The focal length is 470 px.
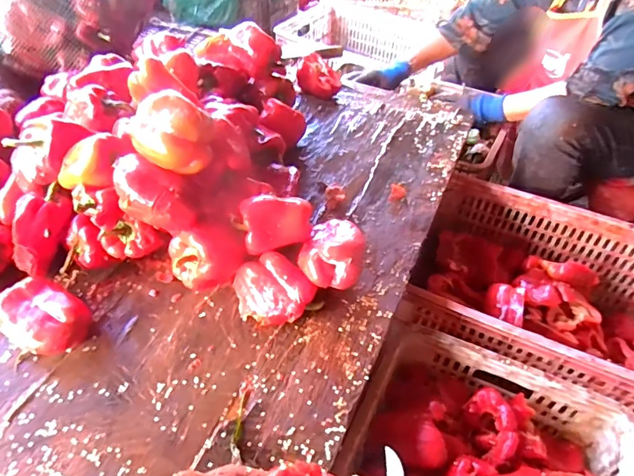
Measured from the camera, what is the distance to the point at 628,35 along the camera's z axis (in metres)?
0.89

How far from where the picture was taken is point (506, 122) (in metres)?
1.12

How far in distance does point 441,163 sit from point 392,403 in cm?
46.5

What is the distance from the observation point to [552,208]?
3.153ft

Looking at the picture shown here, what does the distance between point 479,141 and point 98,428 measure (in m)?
0.98

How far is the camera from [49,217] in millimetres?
642

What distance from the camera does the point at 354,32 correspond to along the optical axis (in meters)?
1.74

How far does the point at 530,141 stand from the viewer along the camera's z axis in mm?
941

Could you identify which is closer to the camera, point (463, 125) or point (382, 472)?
point (382, 472)

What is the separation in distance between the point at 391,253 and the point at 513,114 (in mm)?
578

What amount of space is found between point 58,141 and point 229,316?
0.34 meters

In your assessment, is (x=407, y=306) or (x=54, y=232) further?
(x=407, y=306)

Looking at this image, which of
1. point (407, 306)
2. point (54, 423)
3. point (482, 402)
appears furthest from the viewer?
point (407, 306)

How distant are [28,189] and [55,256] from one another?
0.354 ft

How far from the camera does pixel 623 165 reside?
1.03 m

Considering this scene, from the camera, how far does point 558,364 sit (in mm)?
748

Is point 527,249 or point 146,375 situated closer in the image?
point 146,375

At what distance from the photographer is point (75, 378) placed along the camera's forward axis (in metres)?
0.59

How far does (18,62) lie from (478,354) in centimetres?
108.0

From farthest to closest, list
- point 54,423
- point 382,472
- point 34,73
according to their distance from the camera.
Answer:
point 34,73, point 382,472, point 54,423

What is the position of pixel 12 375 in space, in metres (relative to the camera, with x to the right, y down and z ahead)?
(-0.393, 0.177, 0.596)

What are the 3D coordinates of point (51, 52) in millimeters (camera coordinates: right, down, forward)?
(-575, -402, 1003)

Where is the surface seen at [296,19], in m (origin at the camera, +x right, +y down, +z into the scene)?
(-0.076, -0.790, 1.692)
